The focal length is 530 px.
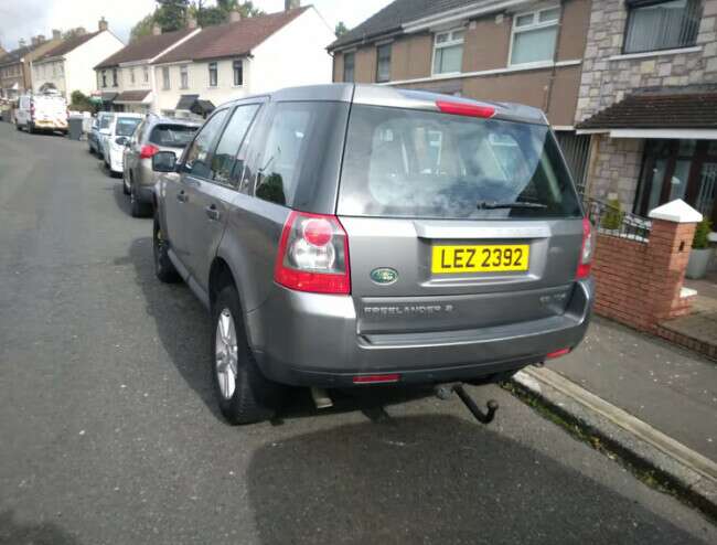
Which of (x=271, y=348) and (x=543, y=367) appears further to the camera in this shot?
(x=543, y=367)

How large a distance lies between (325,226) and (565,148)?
12.7 metres

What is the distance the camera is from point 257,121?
3.33m

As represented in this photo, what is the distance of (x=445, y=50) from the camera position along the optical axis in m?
17.3

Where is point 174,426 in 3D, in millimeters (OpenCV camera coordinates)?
(-1092, 915, 3131)

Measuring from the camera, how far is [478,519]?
254 cm

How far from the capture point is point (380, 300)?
246 cm

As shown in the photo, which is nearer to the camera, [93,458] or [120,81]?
[93,458]

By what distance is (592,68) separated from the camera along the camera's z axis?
1233cm

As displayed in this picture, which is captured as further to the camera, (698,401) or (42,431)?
(698,401)

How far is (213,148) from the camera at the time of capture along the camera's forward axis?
408cm

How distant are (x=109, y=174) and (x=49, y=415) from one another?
49.9 feet

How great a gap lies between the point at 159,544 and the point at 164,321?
9.27 ft

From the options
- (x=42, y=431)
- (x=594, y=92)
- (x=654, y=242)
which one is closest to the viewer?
(x=42, y=431)

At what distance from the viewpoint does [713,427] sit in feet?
11.6

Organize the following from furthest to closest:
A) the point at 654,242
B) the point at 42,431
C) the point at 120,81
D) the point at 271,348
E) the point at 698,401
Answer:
the point at 120,81 > the point at 654,242 > the point at 698,401 > the point at 42,431 > the point at 271,348

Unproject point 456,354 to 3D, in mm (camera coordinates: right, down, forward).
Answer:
(488, 411, 2633)

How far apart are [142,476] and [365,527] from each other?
1161 mm

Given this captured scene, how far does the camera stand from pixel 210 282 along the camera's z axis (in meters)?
3.49

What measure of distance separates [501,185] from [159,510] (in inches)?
91.7

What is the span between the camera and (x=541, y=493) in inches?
109

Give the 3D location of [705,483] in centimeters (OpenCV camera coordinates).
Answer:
(186, 114, 283)

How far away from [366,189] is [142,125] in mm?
9713
